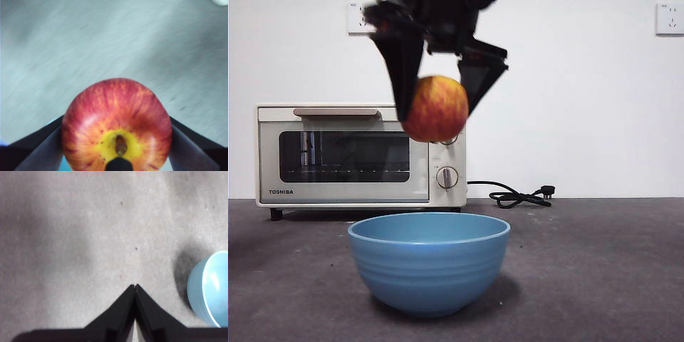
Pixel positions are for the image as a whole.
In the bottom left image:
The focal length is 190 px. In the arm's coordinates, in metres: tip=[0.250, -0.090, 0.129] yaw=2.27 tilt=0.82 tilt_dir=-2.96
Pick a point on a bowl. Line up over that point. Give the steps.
Bowl: pixel (222, 292)
Going straight down, the gripper lands at: (88, 302)
Error right in the picture ≈ 0.234 m
Error up in the picture ≈ 0.024 m
Picture right, in the arm's axes = (cos(yaw), sin(yaw)) = (cos(2.27), sin(2.27)) = (-0.644, 0.765)
Picture up, in the arm's axes = (-sin(yaw), cos(yaw)) = (-0.765, -0.644)
Move = error right × picture right + error up × picture up = 0.234 × (-0.644, 0.765) + 0.024 × (-0.765, -0.644) = (-0.169, 0.164) m
New position = tip + move = (0.250, -0.090) + (-0.169, 0.164) = (0.081, 0.074) m
Length of the move = √((-0.169)² + 0.164²) = 0.235 m
Lined up already (within 0.02 m)? 0.235 ≥ 0.02, so no
